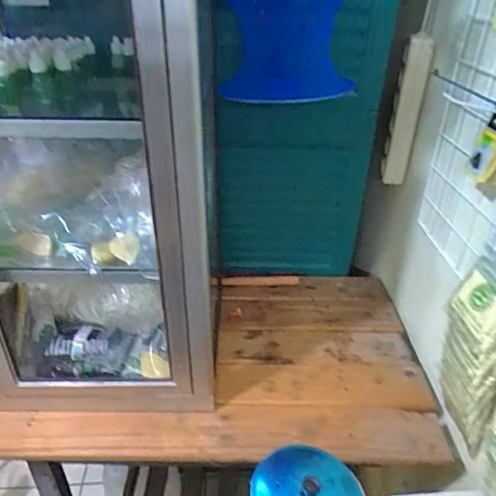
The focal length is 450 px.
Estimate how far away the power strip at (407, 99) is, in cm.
81.8
